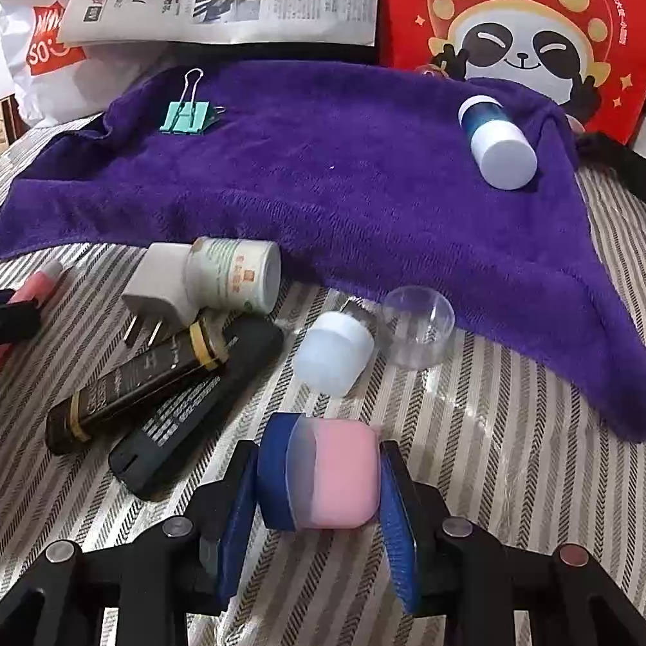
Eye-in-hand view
[request] If you cut the photo in half but wanted to keep the white plug adapter near (157, 291), which half would you keep, right or left?
[reply] Left.
[request] Would moving the gripper rightward in the image take it from the small white cap near (332, 352) toward the white plug adapter near (157, 291)?
[reply] No.
